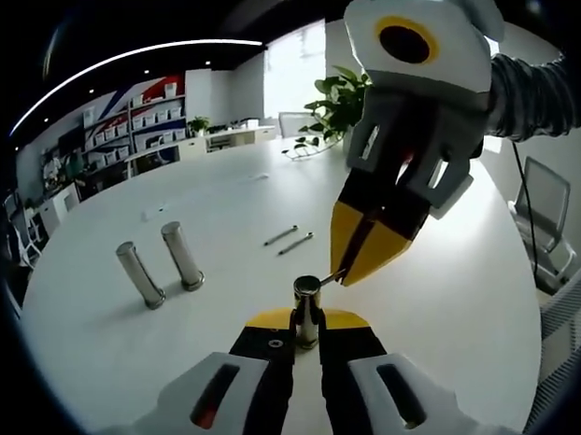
Would you say the metal pin at column 307, row 306 is behind the point at column 228, row 247, depth-wise, from the camera's view?
=> nope
Say the depth of the point at column 251, row 236.
=> 9.6 inches
The point at column 326, row 270 is less than 6 inches from camera, true?
=> nope
